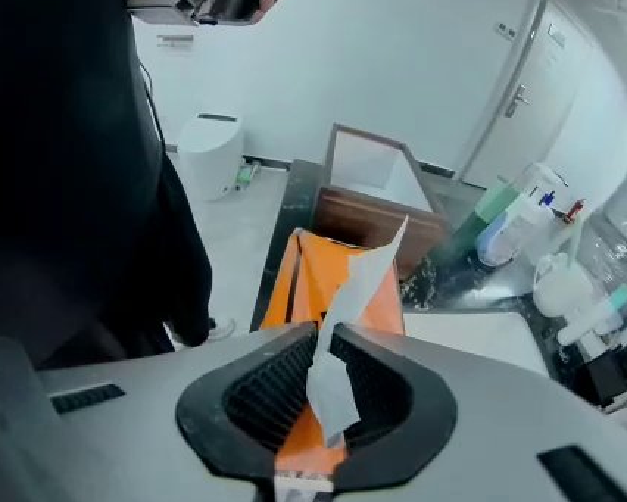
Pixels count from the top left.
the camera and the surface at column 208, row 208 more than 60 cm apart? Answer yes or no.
yes
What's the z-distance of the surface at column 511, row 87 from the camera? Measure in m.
The depth is 1.182 m.
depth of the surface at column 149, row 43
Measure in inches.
That's 42.0 in.
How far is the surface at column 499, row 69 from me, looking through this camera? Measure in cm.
About 112.1 cm.
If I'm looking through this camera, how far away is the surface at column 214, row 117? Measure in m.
Depth: 1.384 m.
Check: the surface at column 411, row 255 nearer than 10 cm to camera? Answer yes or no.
no
